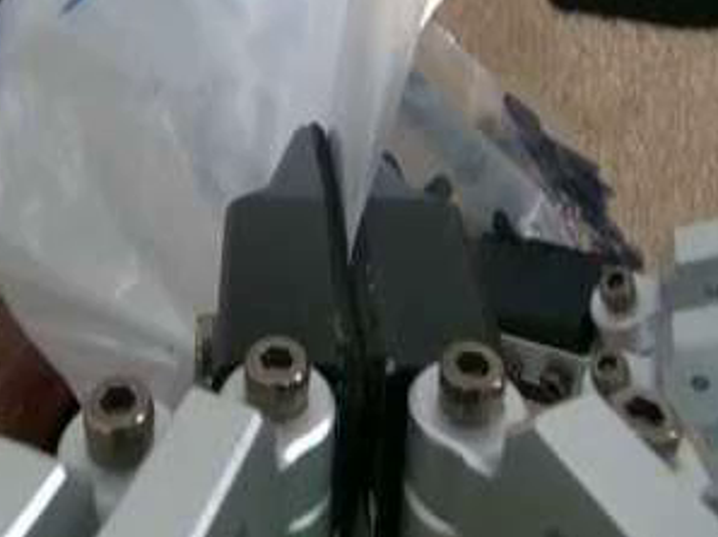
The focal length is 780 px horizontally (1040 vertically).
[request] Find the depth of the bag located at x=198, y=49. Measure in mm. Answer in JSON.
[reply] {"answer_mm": 147}
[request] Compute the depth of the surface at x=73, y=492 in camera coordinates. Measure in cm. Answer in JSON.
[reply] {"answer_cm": 7.9}
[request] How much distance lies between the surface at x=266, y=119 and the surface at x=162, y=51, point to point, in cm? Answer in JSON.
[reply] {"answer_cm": 2.5}
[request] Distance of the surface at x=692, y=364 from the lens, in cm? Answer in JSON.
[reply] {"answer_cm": 13.3}
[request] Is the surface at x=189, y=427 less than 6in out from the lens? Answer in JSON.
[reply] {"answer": true}
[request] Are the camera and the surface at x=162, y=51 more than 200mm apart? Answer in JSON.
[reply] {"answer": false}
